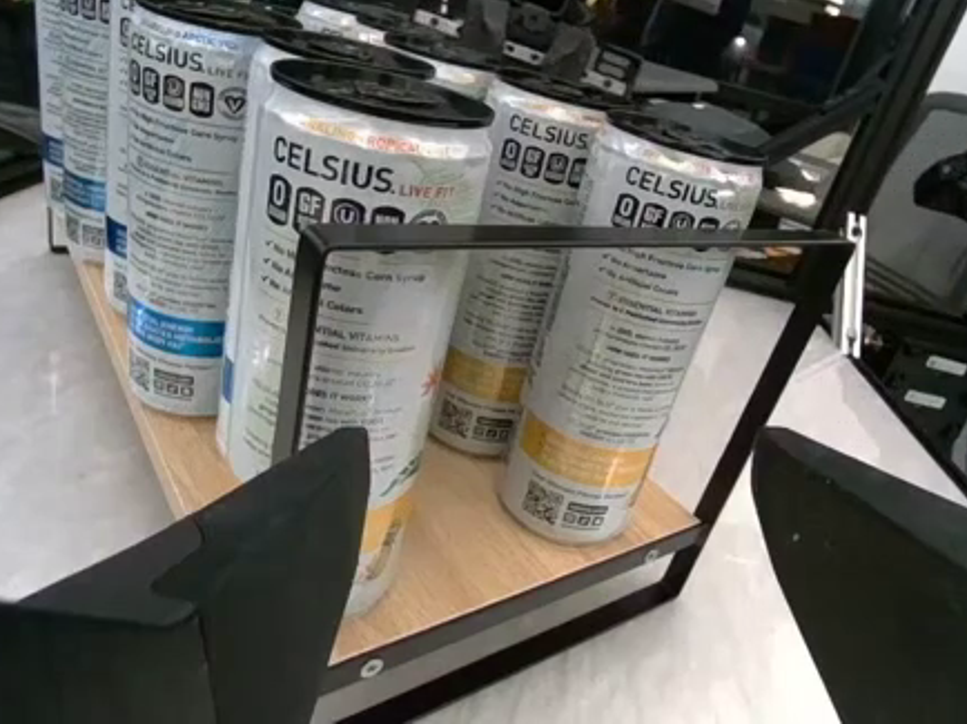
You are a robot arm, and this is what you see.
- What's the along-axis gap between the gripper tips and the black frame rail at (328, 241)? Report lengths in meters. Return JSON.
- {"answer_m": 0.043}
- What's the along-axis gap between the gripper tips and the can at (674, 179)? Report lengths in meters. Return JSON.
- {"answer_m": 0.121}
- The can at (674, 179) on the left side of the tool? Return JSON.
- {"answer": false}
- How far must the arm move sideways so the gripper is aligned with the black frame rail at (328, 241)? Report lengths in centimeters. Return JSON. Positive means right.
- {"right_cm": -4.2}
